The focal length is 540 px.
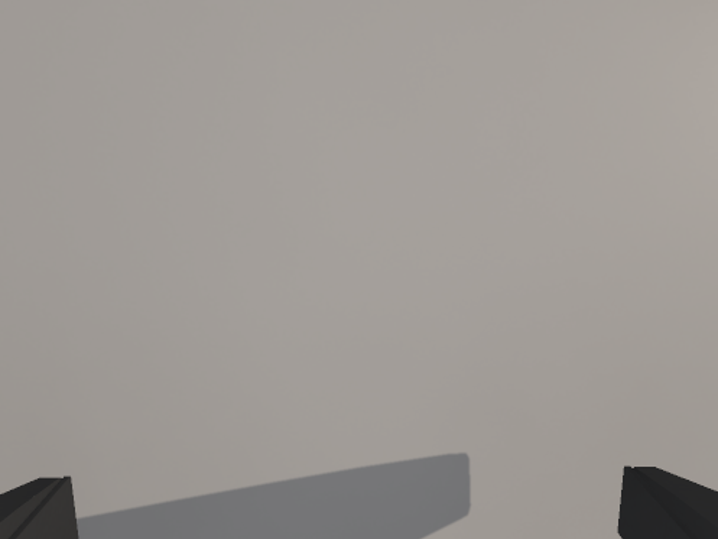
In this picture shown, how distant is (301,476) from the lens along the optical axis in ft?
0.34

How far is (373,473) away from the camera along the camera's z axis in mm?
103

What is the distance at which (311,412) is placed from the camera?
0.10 metres

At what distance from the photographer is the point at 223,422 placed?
100 mm

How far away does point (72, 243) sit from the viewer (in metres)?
0.09

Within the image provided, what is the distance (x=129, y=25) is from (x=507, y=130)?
6.6 centimetres

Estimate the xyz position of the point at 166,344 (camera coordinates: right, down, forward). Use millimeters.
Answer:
(-35, 14, 97)

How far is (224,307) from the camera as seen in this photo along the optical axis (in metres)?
0.10

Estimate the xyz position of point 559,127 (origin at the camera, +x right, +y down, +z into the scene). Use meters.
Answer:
(0.035, -0.025, 0.094)

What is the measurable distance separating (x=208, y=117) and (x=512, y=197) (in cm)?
5.4

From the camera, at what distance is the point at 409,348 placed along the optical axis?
9.9cm

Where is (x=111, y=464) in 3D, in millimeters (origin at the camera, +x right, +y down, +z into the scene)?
(-46, 36, 100)

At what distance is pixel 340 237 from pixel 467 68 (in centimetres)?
3.6

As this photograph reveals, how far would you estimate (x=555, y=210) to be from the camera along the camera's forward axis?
0.317ft

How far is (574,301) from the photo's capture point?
10.0cm

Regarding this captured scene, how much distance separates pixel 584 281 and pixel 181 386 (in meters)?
0.08

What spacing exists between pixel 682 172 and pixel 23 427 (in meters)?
0.13

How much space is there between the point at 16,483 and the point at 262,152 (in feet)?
0.25
